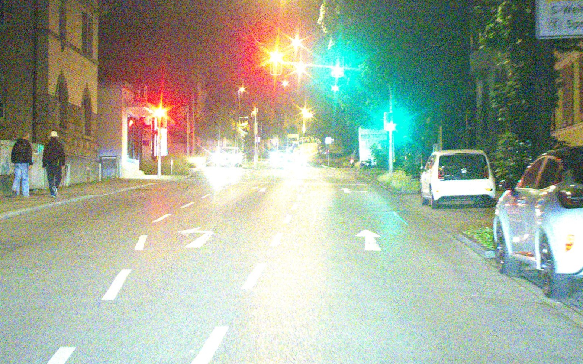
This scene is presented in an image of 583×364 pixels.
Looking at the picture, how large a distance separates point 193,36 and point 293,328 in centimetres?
5478

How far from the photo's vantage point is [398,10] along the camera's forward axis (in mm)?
46253

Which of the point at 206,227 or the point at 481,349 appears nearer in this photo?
the point at 481,349

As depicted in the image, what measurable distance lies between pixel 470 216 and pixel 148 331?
19431 mm

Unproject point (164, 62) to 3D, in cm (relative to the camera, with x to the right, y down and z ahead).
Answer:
(-654, -609, 6544)

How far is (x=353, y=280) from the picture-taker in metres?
15.0

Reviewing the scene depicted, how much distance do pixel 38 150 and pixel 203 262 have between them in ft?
57.0

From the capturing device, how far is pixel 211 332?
10612mm

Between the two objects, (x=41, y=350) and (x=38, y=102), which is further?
(x=38, y=102)

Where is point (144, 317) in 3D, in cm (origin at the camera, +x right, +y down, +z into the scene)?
(-133, 121, 1145)

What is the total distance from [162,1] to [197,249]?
46687 mm

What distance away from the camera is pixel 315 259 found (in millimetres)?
17963

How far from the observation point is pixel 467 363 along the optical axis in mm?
9215

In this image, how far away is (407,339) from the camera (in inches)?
405

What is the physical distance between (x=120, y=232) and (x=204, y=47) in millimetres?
43766

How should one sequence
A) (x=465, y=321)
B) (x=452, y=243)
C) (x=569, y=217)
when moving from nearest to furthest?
(x=465, y=321), (x=569, y=217), (x=452, y=243)

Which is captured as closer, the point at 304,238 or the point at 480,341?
the point at 480,341

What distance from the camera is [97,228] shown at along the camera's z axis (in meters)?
23.5

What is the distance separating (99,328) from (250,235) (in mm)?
11313

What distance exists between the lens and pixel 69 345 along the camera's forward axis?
9866 millimetres

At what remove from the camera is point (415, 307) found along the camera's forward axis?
40.7ft

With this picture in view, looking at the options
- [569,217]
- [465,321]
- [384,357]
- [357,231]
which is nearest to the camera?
[384,357]

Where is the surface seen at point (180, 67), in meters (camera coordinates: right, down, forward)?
(-5.72, -5.90, 65.78)
